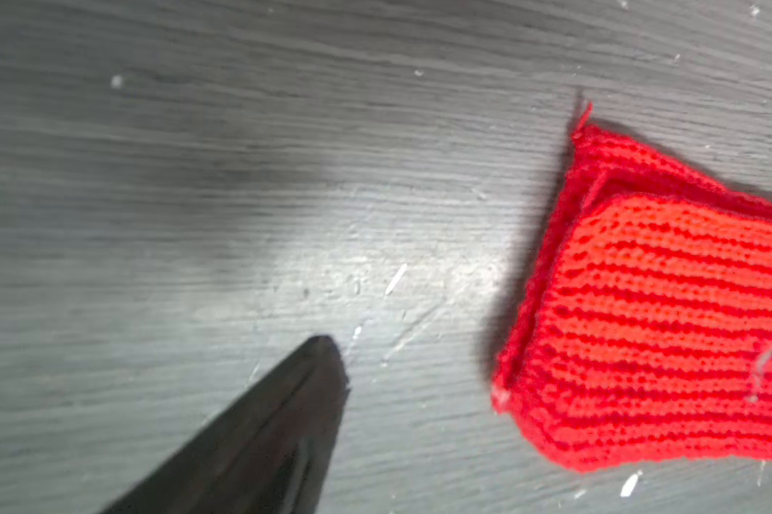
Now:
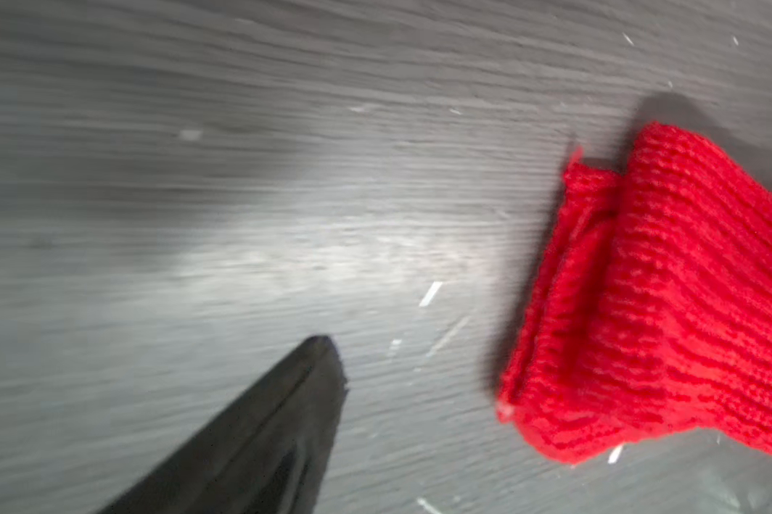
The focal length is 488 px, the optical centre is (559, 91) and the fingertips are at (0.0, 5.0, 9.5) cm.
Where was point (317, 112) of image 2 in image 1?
[253, 64]
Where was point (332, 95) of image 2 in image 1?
[274, 47]
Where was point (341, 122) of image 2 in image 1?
[283, 78]
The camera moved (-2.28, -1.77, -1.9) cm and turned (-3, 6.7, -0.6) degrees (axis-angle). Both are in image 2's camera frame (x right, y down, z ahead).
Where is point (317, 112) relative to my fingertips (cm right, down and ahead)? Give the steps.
Match in image 1: (253, 64)
Lens distortion: small
With the camera's turn undone = (253, 64) rotated by (3, -6.7, 0.6) degrees = (166, 31)
Shift in x = 166 − 317 = -151 px
Pixels from centre = 166 − 559 = -393 px
Depth = (focal length × move right − pixels from centre × move ahead) / shift = (488 × (-2.28) − (-393) × (-1.9)) / (-151) = (-1112.64 − 746.7) / (-151) = -1859.34 / (-151) = 12.3 cm
Right of the camera = (x − centre x) × depth / focal length = (317 − 559) × 12.3 / 488 = -6.1 cm
Down from the camera = (y − centre y) × depth / focal length = (112 − 91) × 12.3 / 488 = 0.5 cm
From the fingertips = (right, down, depth) − fingertips = (-6.1, 0.5, 12.3) − (0.0, 5.0, 9.5) = (-6.1, -4.5, 2.8) cm
Would the fingertips close on that exact spot? no
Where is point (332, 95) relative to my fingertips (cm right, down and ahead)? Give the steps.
Match in image 1: (274, 47)
Lens distortion: small
With the camera's turn undone = (274, 47) rotated by (3, -6.7, 0.6) degrees = (190, 13)
Shift in x = 190 − 332 = -142 px
Pixels from centre = 190 − 559 = -369 px
Depth = (focal length × move right − pixels from centre × move ahead) / shift = (488 × (-2.28) − (-369) × (-1.9)) / (-142) = (-1112.64 − 701.1) / (-142) = -1813.74 / (-142) = 12.8 cm
Right of the camera = (x − centre x) × depth / focal length = (332 − 559) × 12.8 / 488 = -6.0 cm
Down from the camera = (y − centre y) × depth / focal length = (95 − 91) × 12.8 / 488 = 0.1 cm
From the fingertips = (right, down, depth) − fingertips = (-6.0, 0.1, 12.8) − (0.0, 5.0, 9.5) = (-6.0, -4.9, 3.3) cm
Would the fingertips close on that exact spot? no
